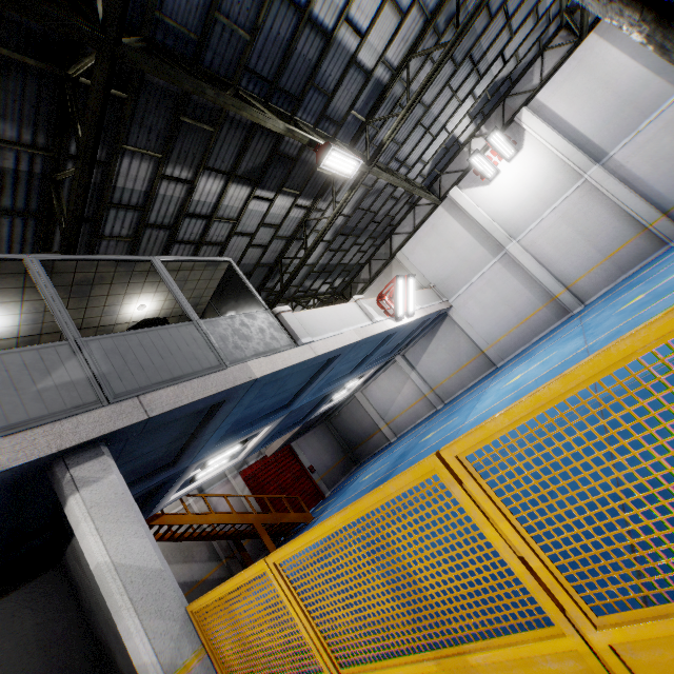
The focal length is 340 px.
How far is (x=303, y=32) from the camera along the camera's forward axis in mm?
7391

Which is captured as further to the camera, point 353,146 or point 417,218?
point 417,218

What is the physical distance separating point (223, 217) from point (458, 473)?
10.3 meters

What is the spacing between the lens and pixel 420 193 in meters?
14.6

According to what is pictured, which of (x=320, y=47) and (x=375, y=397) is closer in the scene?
(x=320, y=47)

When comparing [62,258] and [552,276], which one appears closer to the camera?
[62,258]

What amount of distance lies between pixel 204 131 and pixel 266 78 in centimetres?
185

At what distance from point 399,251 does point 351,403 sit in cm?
1040

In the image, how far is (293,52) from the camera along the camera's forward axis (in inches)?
299

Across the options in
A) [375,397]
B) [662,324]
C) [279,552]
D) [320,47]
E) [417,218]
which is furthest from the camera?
[375,397]

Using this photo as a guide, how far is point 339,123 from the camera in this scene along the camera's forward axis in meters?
10.0

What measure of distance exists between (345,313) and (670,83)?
14.4m

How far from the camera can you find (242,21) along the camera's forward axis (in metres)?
6.52

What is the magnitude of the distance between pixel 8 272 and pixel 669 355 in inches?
305

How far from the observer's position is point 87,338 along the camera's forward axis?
16.8 feet

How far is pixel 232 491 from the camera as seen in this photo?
17.1 metres

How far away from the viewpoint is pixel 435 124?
43.9 ft

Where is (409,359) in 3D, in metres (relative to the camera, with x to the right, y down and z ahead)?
(4.23, 1.33, 19.77)

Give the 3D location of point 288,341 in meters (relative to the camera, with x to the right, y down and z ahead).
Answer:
(-1.14, 0.11, 7.85)

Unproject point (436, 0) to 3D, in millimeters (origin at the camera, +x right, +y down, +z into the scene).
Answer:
(2623, -8869, 8883)

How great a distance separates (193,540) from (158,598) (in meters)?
12.5

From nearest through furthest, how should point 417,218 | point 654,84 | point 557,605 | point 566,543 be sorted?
point 557,605
point 566,543
point 654,84
point 417,218

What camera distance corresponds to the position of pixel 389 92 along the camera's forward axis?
10164 mm
